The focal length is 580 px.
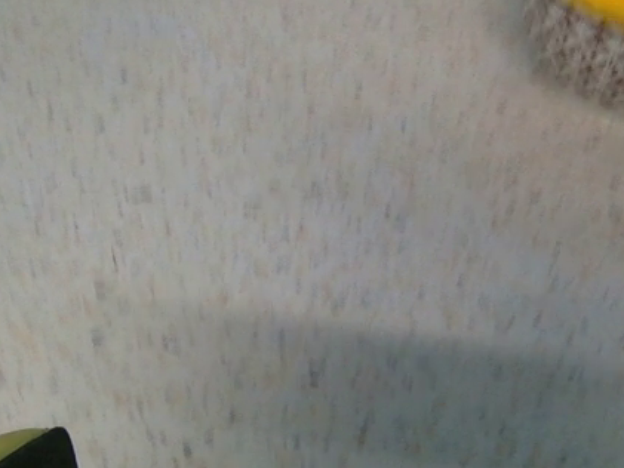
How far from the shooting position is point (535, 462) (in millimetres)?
167

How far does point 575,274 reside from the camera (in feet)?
0.667

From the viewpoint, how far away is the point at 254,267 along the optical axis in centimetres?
21.1

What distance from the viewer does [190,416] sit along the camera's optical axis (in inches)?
7.13

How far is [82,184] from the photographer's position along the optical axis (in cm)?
23.8

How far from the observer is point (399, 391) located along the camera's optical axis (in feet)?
0.598

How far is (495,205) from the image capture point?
0.732 ft

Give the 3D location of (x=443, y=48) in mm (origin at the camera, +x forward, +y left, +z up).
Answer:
(278, -64, 90)

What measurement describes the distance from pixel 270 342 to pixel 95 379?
0.187 ft

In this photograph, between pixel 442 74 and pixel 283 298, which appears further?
pixel 442 74

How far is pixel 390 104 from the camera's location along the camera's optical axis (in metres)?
0.257

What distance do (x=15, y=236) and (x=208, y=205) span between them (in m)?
0.073

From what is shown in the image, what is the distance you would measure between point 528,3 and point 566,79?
3.4 cm

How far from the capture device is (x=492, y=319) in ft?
0.640

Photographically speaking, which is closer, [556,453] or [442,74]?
[556,453]

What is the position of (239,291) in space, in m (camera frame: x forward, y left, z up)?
(0.206, 0.025, -0.020)

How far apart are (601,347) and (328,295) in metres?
0.093

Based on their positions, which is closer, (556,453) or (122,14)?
(556,453)

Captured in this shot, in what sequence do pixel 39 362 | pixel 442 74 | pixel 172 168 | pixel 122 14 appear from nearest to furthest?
pixel 39 362, pixel 172 168, pixel 442 74, pixel 122 14

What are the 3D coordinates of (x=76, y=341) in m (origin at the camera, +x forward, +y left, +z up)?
(0.198, 0.079, -0.036)

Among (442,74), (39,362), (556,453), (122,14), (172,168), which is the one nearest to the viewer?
(556,453)

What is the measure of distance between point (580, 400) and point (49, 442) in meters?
0.154

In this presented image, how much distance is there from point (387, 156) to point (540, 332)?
0.307 feet
